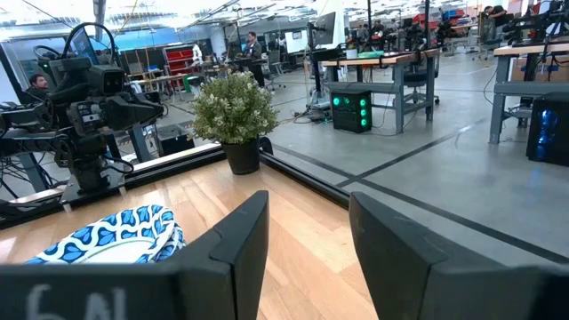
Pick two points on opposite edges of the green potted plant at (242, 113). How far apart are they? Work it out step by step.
Real size ≈ 15.2 cm
Endpoints: (216, 141), (266, 90)
Size in pixels = √((266 - 216)² + (141 - 90)²) = 71 px
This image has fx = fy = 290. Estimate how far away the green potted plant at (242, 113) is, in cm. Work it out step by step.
Depth = focal length × real size / size in pixels = 290 × 15.2 / 71 = 62.1 cm
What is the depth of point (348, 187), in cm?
239.3
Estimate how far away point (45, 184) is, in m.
1.983
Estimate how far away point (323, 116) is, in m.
4.355
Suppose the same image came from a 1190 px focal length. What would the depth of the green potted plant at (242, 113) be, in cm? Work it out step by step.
Depth = focal length × real size / size in pixels = 1190 × 15.2 / 71 = 254.8 cm
